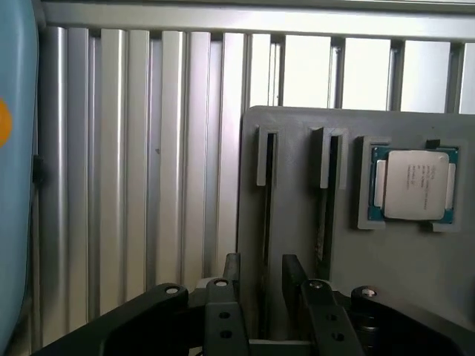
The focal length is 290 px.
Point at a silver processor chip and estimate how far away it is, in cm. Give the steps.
Pixel: (416, 173)
Endpoints: (413, 220), (418, 150)
Apparent size = sqrt((418 - 413)^2 + (220 - 150)^2) = 70 px
Real size ≈ 4.3 cm
Distance from the camera = focal length * real size / apparent size = 290 * 4.3 / 70 = 17.8 cm
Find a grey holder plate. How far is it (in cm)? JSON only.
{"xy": [304, 194], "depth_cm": 19.2}
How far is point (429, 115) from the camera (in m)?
0.189
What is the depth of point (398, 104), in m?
0.196
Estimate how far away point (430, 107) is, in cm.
19.5
